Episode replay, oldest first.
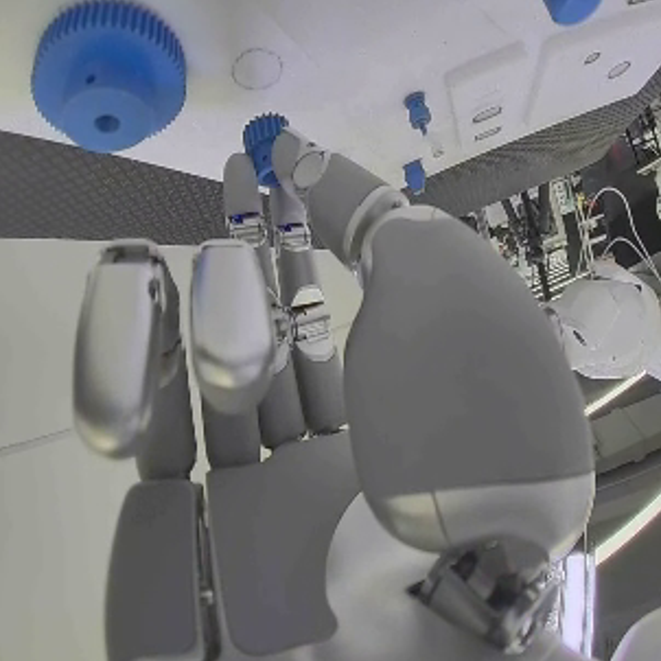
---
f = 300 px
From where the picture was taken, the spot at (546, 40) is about 0.106 m away.
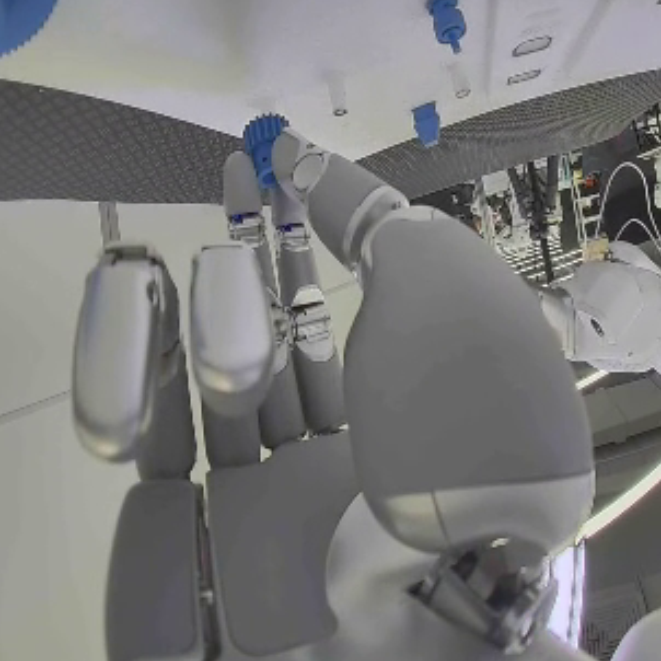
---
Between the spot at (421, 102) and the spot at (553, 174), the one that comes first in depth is the spot at (421, 102).
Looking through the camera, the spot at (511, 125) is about 0.265 m away.
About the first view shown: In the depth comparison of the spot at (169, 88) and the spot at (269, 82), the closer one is the spot at (169, 88).
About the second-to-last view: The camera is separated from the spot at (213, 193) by 0.223 m.
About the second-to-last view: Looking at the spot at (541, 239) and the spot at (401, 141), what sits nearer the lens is the spot at (401, 141).
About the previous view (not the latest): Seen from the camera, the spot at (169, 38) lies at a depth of 0.075 m.
